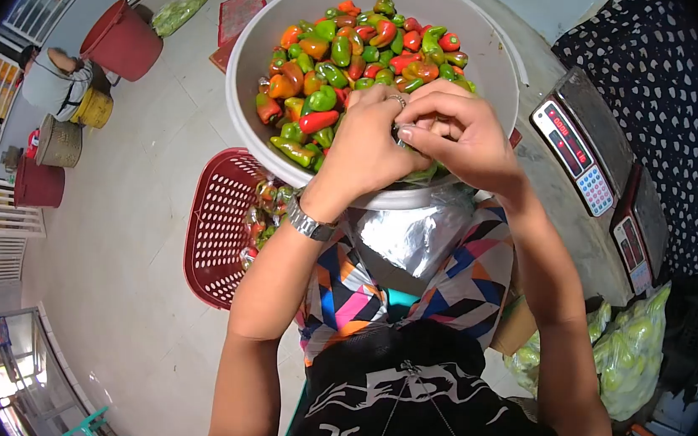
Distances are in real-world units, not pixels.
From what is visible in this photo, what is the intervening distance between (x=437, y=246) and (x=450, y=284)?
0.09m

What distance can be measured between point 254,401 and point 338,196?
0.23m

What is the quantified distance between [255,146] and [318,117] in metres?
0.12

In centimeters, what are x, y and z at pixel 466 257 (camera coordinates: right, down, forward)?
(24.0, 8.0, 49.0)

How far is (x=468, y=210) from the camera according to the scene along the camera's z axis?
0.52m

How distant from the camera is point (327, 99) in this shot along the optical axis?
0.42 m

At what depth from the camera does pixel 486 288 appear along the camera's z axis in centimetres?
44.0

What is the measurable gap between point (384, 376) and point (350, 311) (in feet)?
0.58

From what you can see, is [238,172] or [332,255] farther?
[238,172]

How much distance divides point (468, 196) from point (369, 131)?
36.4 centimetres

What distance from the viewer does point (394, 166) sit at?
254 mm

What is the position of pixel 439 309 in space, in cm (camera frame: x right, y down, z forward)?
(17.9, 18.2, 47.2)

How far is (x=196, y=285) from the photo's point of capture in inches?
24.45

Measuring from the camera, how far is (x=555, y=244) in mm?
219

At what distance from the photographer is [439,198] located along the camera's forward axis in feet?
1.71

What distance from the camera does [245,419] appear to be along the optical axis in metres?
0.18

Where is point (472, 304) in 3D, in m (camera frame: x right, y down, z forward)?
(0.235, 0.163, 0.436)

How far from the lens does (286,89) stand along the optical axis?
0.44 meters

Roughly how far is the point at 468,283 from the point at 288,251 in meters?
0.36
